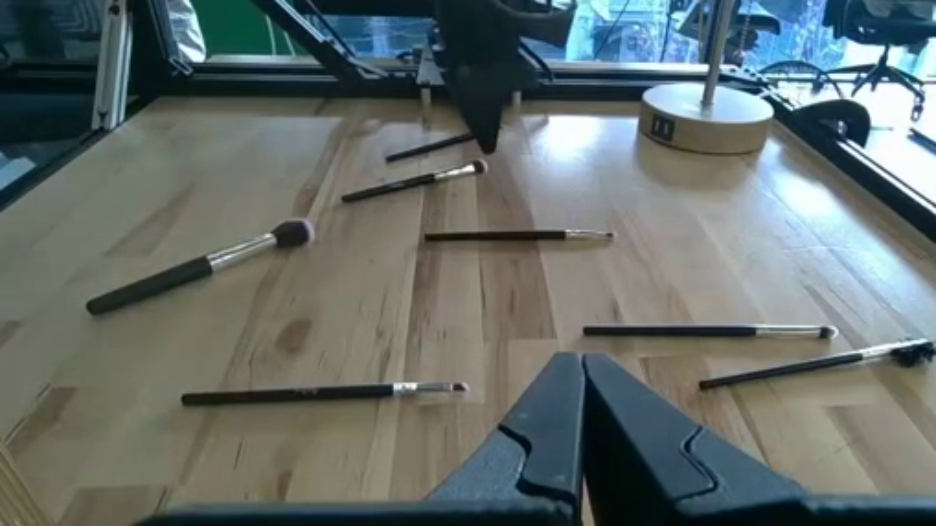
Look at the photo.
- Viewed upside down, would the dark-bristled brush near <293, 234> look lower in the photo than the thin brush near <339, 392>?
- Yes.
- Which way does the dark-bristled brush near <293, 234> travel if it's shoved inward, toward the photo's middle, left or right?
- Right.
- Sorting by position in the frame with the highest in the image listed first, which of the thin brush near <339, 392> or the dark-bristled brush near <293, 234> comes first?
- The dark-bristled brush.
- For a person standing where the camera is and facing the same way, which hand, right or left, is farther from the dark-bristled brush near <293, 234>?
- Right.
